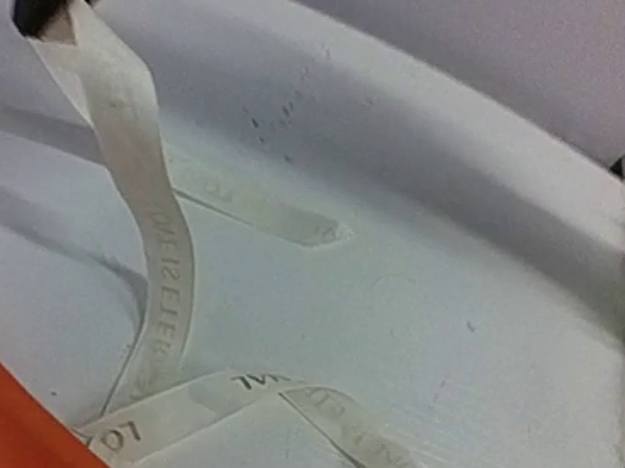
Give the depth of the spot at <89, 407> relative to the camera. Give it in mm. 235 mm.
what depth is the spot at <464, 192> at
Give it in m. 0.387 m.
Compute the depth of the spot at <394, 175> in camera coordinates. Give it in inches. 14.7 in.
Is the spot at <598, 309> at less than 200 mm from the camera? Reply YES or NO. NO.
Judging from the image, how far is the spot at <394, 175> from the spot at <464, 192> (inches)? 2.1 in.
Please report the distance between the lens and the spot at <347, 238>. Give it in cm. 33.3 cm.
